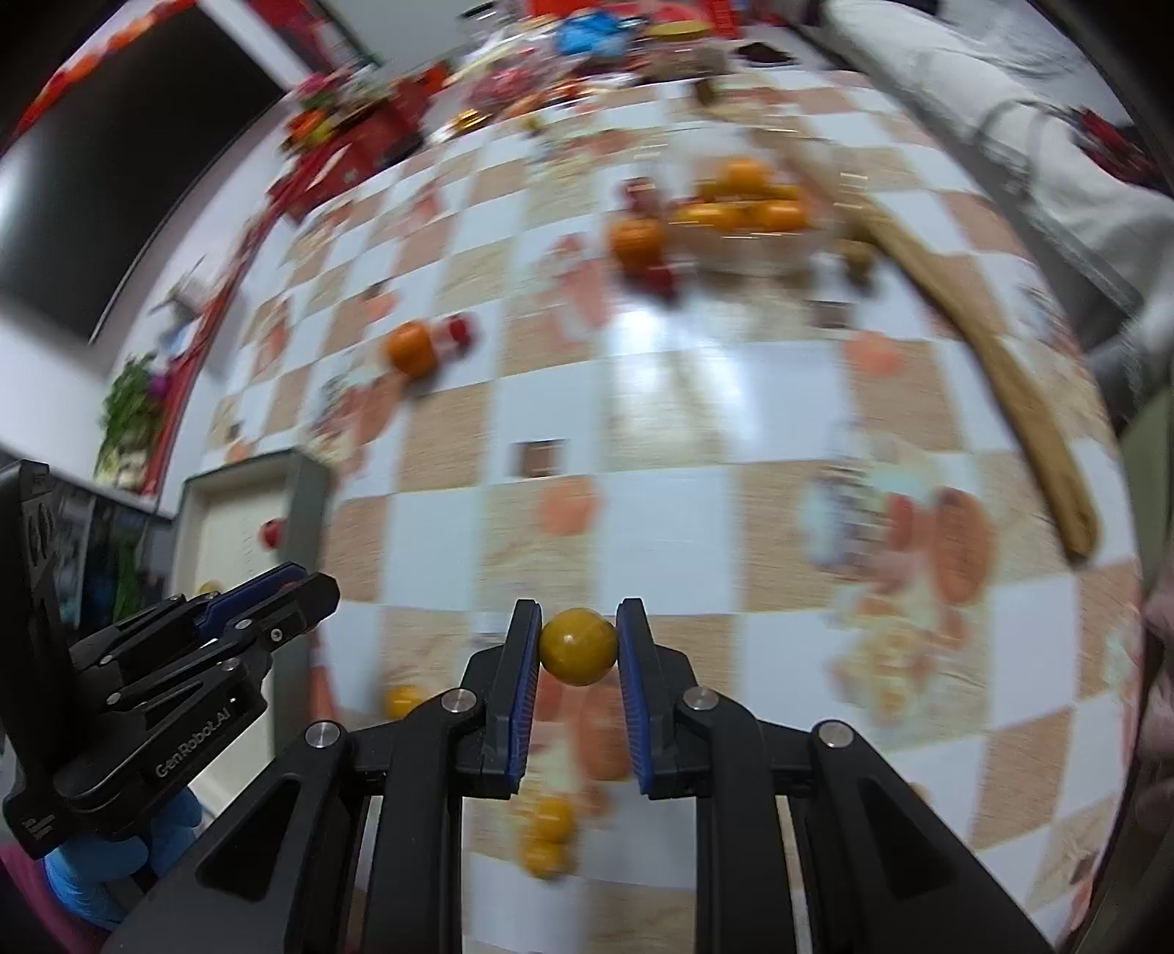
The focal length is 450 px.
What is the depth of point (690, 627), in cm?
18.0
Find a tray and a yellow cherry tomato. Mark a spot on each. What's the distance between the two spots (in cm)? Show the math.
Tray: pixel (221, 505), depth ≈ 32.2 cm
Yellow cherry tomato: pixel (577, 648), depth ≈ 10.3 cm
Offset across the image ≈ 32.8 cm
Depth offset = 32.2 - 10.3 = 21.9 cm
Straight-line distance = sqrt(offset across the image^2 + depth offset^2) = sqrt(32.8^2 + 21.9^2) = 39.4 cm
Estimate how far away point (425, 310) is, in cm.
29.7
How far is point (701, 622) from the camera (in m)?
0.179
